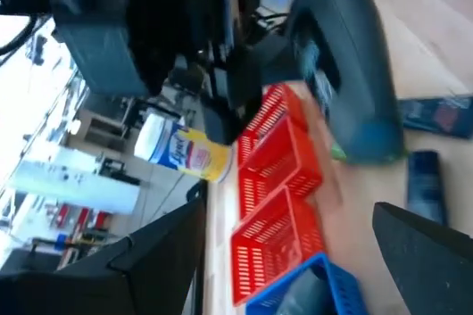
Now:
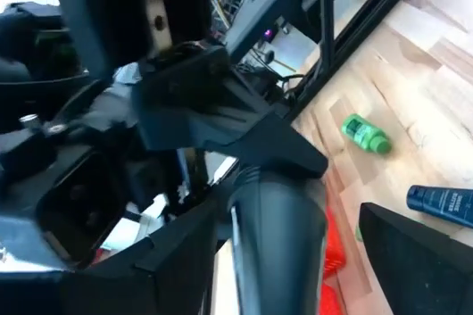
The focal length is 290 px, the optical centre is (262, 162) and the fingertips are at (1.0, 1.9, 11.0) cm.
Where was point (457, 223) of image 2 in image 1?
[416, 129]
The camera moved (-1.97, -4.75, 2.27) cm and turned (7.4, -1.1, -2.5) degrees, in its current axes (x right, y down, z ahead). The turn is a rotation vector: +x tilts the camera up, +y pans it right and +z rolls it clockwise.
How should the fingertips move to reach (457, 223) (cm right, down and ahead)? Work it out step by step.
In image 1: (416, 129)
Lens distortion: small
Without the rotation = (416, 129) rotated by (-7.4, 1.1, 2.5) degrees = (423, 173)
Disparity in y = 173 - 223 = -50 px
Pixels from centre = 173 - 162 = 11 px
Depth = (focal length × move down - pixels from centre × move ahead) / disparity = (290 × (-4.75) - 11 × 2.27) / (-50) = (-1377.5 - 24.97) / (-50) = -1402.47 / (-50) = 28.0 cm
Right of the camera ≈ 19.0 cm
Down from the camera ≈ 5.9 cm
From the fingertips = (right, down, depth) - fingertips = (19.0, 5.9, 28.0) - (1.0, 1.9, 11.0) = (18.0, 4.0, 17.0) cm
Between the fingers? no
